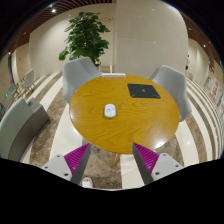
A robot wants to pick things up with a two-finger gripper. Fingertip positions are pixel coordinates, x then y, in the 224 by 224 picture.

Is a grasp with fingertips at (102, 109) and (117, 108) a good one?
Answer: Yes

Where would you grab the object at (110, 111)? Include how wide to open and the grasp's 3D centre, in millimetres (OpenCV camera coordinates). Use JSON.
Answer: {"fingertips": [[103, 111], [117, 111]], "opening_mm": 78, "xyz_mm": [-11, -1, 495]}

